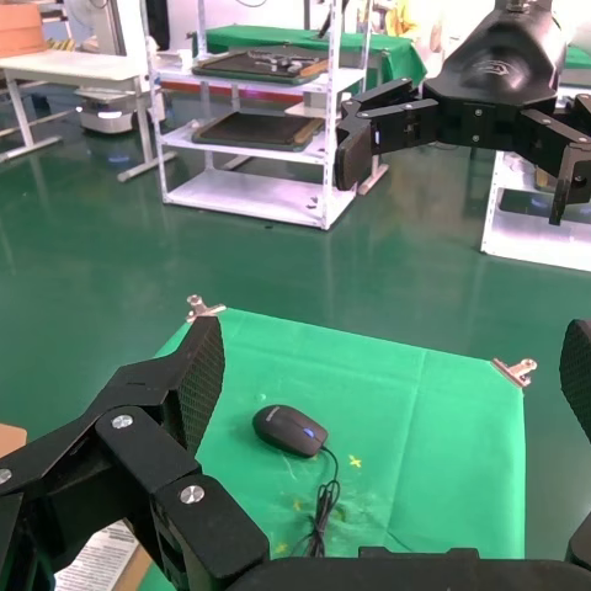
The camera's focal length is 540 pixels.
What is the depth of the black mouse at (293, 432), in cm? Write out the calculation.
Real size: about 9.9 cm
Endpoints: (257, 414), (322, 446)
Size in the image = sqrt((322 - 257)^2 + (446 - 414)^2) = 72 px
Distance = focal length * real size / size in the image = 540 * 9.9 / 72 = 74.2 cm
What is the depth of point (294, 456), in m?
0.714
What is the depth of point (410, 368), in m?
0.873
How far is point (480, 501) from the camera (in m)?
0.671
